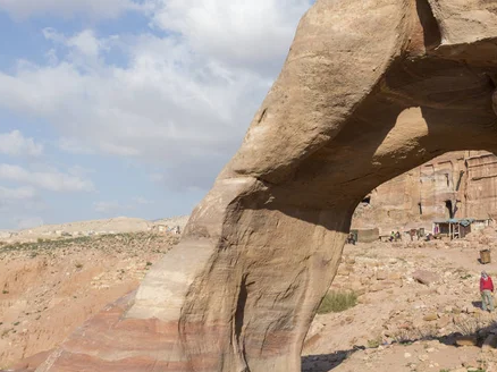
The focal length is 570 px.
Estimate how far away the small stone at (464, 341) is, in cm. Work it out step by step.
Endpoints: (454, 341), (476, 340)
True span ≈ 32.1 cm
Span in the image = sqrt((476 - 454)^2 + (341 - 340)^2) = 22 px
Depth = focal length * true span / span in the image = 570 * 32.1 / 22 = 831.7 cm
